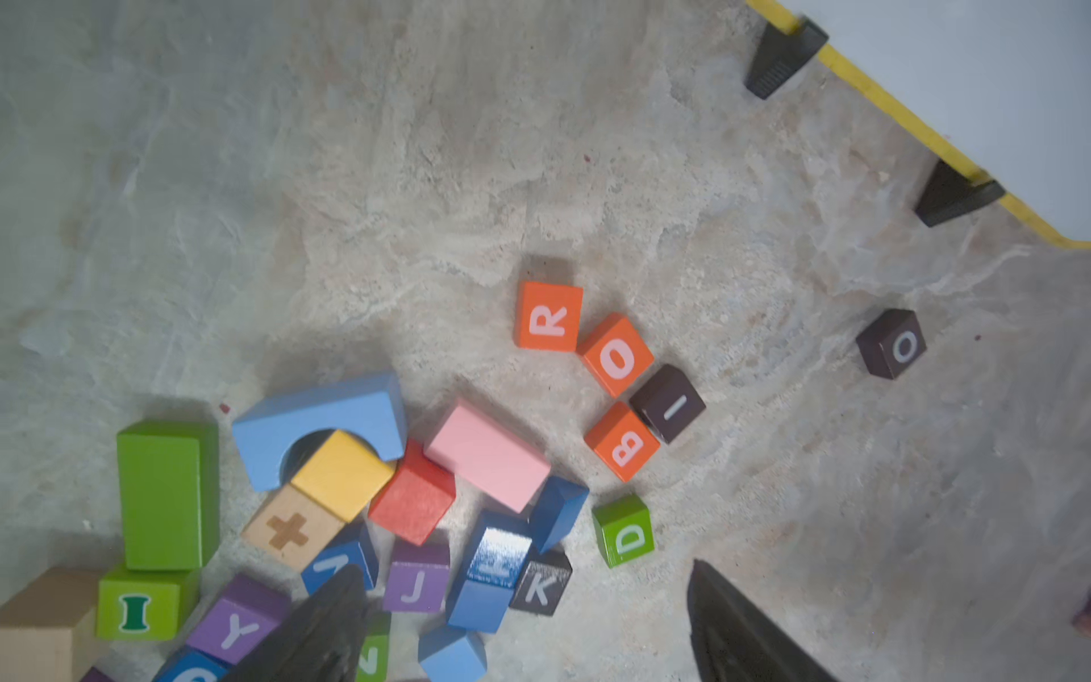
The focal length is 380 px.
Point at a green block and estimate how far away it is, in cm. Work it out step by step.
Position in the image: (168, 453)
Edge pixels: (167, 422), (169, 570)
Span in pixels = √((169 - 167)² + (570 - 422)²) = 148 px
Real span ≈ 6.1 cm
Depth = focal length · real span / span in pixels = 380 · 6.1 / 148 = 15.7 cm
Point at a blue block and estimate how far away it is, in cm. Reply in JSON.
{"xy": [358, 406], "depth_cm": 15.3}
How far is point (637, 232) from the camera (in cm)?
19.3
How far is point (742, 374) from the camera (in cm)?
22.7
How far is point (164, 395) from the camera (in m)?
0.16
